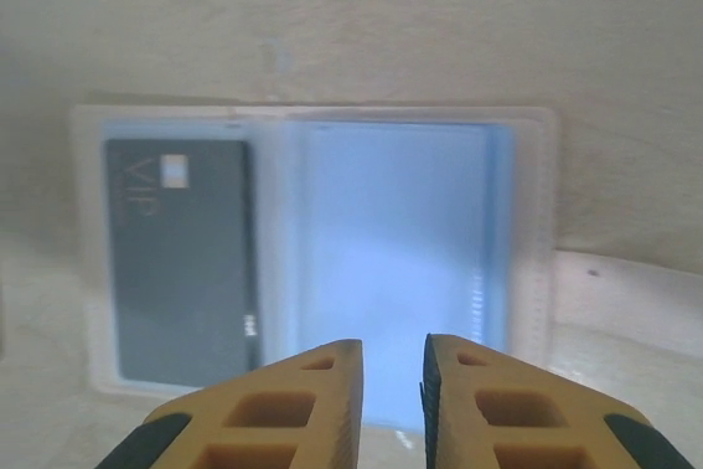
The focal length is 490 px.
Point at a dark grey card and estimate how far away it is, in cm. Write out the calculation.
Location: (177, 192)
Edge pixels: (175, 141), (189, 385)
Span in the image = √((189 − 175)² + (385 − 141)²) = 244 px
Actual span ≈ 8.9 cm
Distance = focal length × actual span ÷ span in the image = 490 × 8.9 ÷ 244 = 17.9 cm
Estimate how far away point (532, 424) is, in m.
0.073
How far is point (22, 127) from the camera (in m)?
0.182
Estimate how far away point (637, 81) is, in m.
0.134
